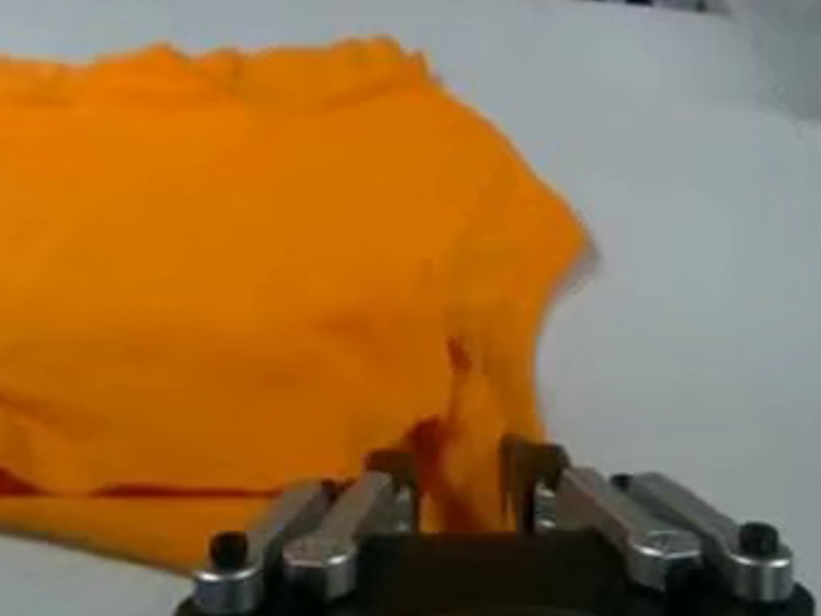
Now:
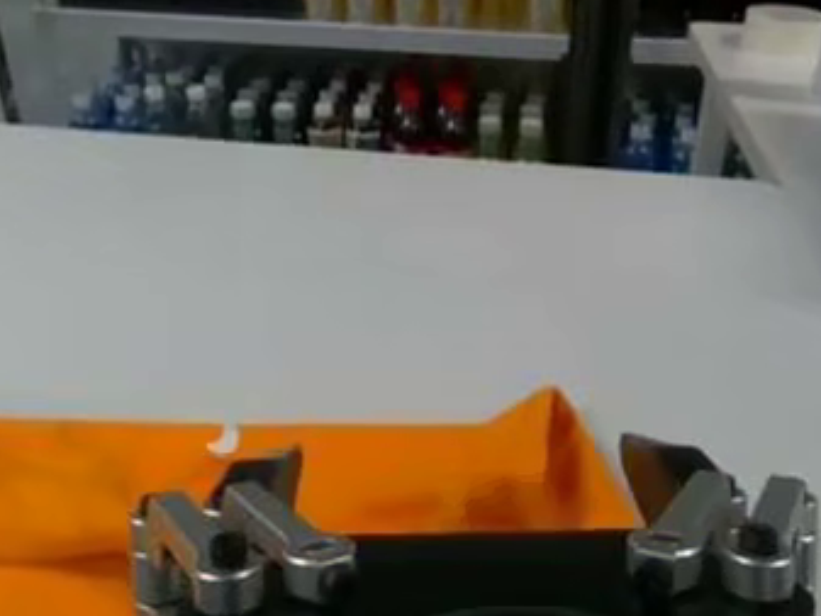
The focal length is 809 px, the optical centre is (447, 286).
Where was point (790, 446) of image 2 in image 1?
[718, 208]
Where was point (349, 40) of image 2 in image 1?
out of view
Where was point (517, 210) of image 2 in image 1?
[491, 28]
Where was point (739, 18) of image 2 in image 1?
out of view
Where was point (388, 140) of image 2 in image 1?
out of view
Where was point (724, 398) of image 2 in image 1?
[666, 173]
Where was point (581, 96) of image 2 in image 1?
out of view
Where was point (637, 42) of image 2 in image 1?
out of view
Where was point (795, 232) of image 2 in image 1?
[744, 57]
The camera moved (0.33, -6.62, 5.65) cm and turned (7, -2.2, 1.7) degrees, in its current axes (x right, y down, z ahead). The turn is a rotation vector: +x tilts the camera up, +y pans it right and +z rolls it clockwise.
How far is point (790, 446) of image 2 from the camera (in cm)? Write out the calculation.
Same point in image 1: (718, 208)
Lens distortion: small
Corrected for the turn = (718, 208) rotated by (-7, 2.2, -1.7) degrees = (751, 298)
Disparity in y = 298 - 446 = -148 px
Pixels from centre = 298 - 286 = 12 px
Depth = (focal length * move down - pixels from centre * move ahead) / disparity = (809 * (-6.62) - 12 * 5.65) / (-148) = (-5355.58 - 67.8) / (-148) = -5423.38 / (-148) = 36.6 cm
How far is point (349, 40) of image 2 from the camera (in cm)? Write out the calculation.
Same point in image 1: out of view, so can't triangulate
Depth: about 128.0 cm
